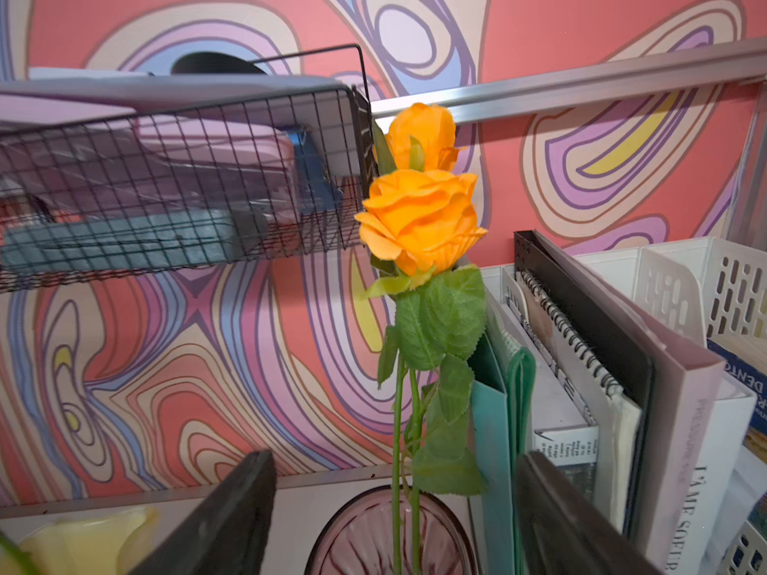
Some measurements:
offset from gripper axis to the orange roses near <419, 219>:
right 8 mm, up 41 mm
the purple vase near <354, 538> distance from fingertips:
160 mm
distance camera to the orange roses near <419, 219>:
171 mm
